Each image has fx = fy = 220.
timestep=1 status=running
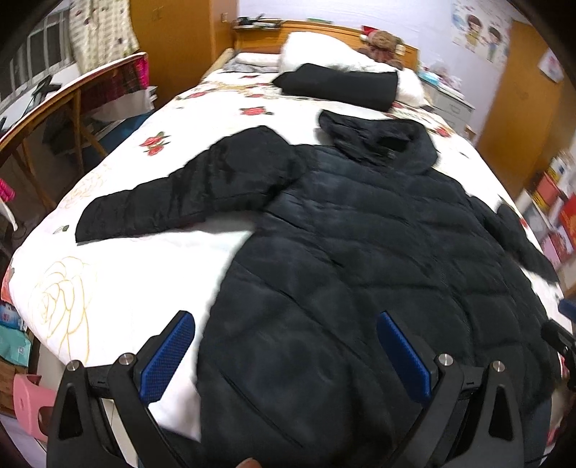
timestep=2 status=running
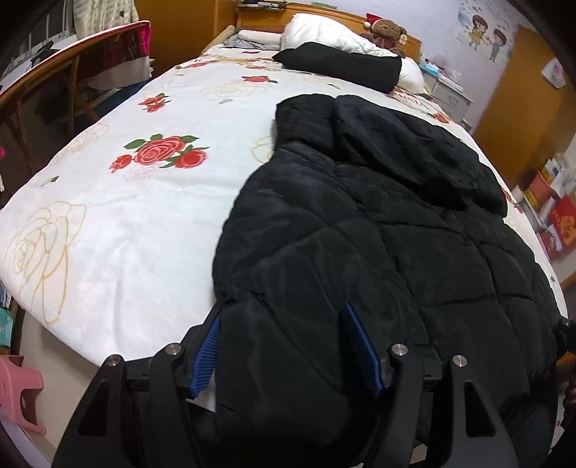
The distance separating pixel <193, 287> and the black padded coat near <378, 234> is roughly 14.1 cm.
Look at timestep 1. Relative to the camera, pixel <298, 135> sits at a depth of 46.1 cm.
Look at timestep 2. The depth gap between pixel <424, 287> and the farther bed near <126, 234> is 2.4 cm.
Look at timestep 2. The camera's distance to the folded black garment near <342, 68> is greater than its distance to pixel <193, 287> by 54.0 cm.
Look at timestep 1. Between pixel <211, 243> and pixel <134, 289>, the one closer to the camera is pixel <134, 289>.
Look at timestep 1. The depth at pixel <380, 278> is 18.7 cm.
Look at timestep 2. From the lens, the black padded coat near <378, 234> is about 16.1 cm away.
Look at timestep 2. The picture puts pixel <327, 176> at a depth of 20.9 cm.
